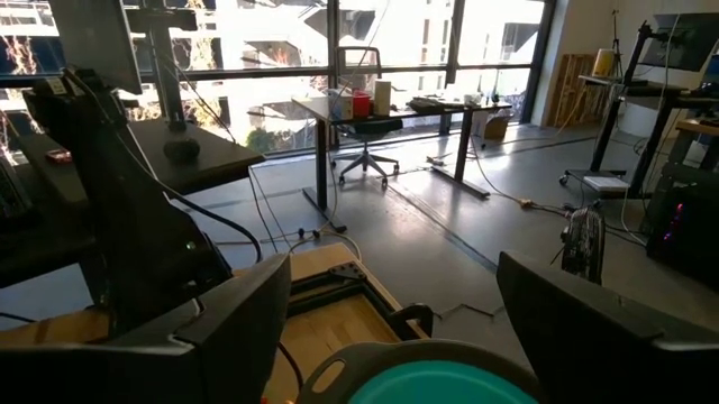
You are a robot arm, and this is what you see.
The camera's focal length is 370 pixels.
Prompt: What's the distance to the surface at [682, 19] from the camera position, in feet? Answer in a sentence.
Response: I'd estimate 8.0 ft.

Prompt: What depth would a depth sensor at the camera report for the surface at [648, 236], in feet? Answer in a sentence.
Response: That's 8.3 ft.

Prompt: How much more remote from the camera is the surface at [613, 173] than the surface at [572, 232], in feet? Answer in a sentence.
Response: It's 5.4 ft farther away.

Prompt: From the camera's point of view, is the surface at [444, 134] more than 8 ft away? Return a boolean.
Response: true

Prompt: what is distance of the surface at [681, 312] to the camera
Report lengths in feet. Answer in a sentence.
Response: It's roughly 6.3 ft from the lens.

